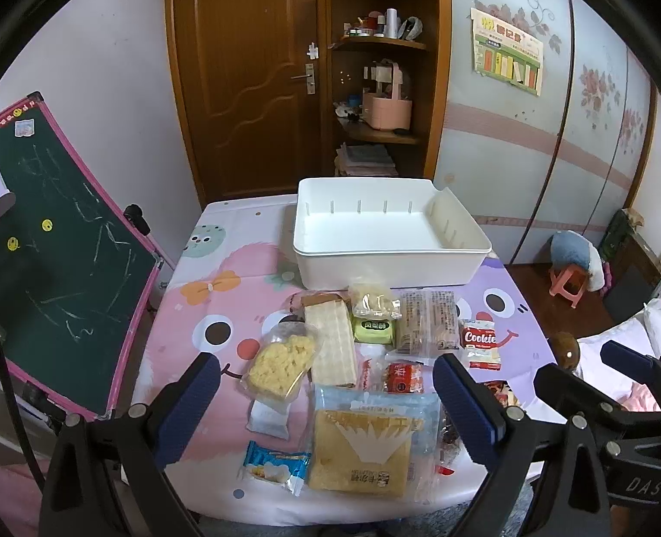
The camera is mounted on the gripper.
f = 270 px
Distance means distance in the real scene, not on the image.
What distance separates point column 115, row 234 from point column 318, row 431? I get 0.666 m.
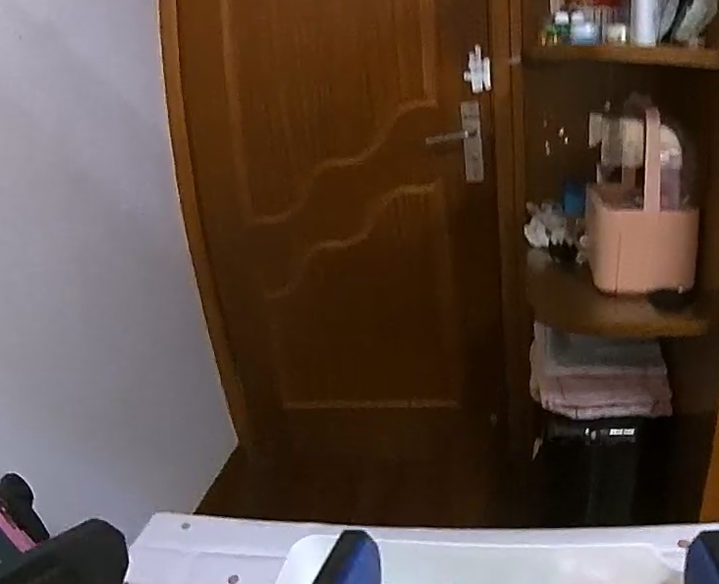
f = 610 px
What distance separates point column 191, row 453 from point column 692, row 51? I get 1.515 m.
